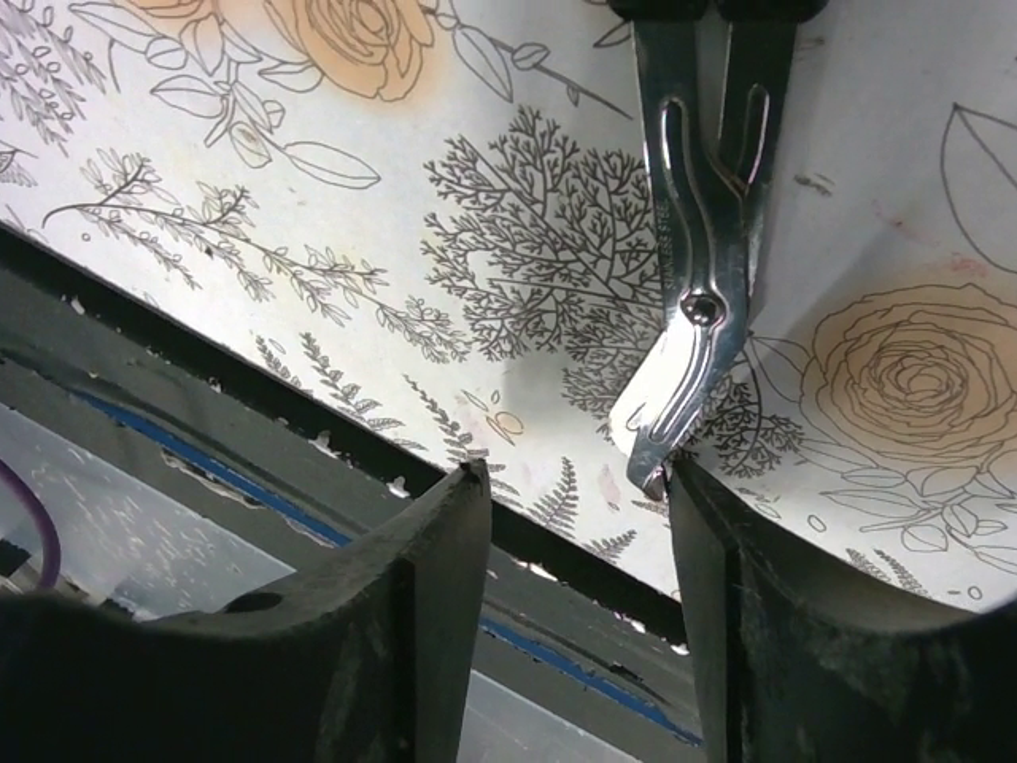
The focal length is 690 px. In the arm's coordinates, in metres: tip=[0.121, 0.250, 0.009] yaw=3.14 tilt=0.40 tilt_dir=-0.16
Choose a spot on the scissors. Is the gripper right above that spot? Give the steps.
Scissors: at (706, 178)
Going straight down, the gripper lands at: (597, 442)
Error right in the picture ≈ 0.019 m
Error up in the picture ≈ 0.072 m
Picture right, in the arm's axes = (cos(yaw), sin(yaw)) = (cos(3.14), sin(3.14)) = (-1.000, 0.002)
Picture up, in the arm's axes = (-sin(yaw), cos(yaw)) = (-0.002, -1.000)
Move = error right · picture right + error up · picture up = 0.019 · (-1.000, 0.002) + 0.072 · (-0.002, -1.000) = (-0.019, -0.072) m
New position = tip + move = (0.121, 0.250) + (-0.019, -0.072) = (0.102, 0.178) m
Length of the move = √((-0.019)² + (-0.072)²) = 0.074 m
Lined up (within 0.02 m)? 0.074 ≥ 0.02, so no
